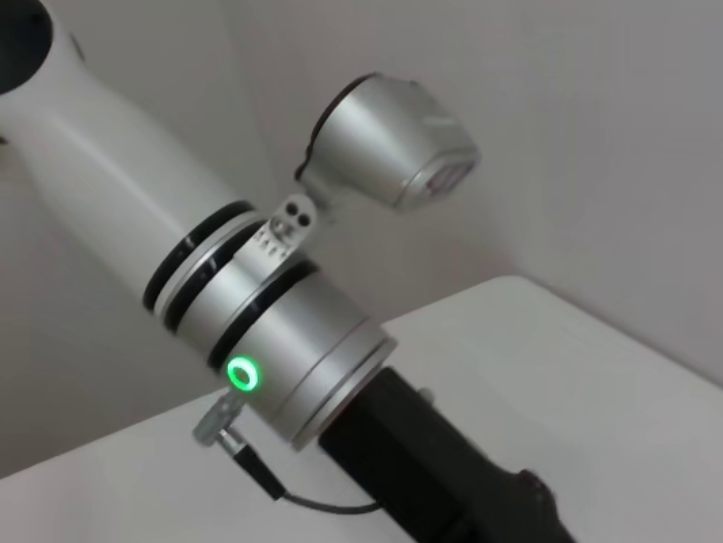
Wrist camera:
Euclidean distance the surface at (666, 121) to the surface at (290, 530) - 15.8 inches
the surface at (167, 483) depth from viewpoint - 26.8 inches
distant one of the surface at (290, 530), the surface at (175, 470) - The surface at (175, 470)
the surface at (615, 255) camera depth - 27.6 inches
the surface at (666, 121) camera depth - 23.4 inches
the surface at (706, 57) depth - 21.6 inches
